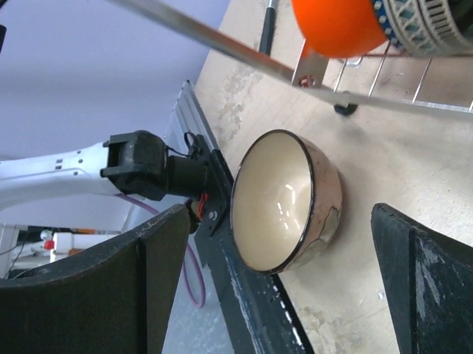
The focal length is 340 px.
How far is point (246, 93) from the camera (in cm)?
50.9
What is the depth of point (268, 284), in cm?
38.0
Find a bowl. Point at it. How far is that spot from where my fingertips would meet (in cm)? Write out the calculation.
Where the fingertips would meet: at (280, 209), depth ≈ 15.0 cm
Bowl: at (285, 212), depth ≈ 35.7 cm
Forward = object depth − fingertip depth = 35.7 − 15.0 = 20.7 cm
Right of the fingertips ≈ 0.3 cm
Down from the fingertips ≈ 2.4 cm
Distance = √(forward² + right² + down²) = √(20.7² + 0.3² + 2.4²) = 20.8 cm
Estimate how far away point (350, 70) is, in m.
0.336
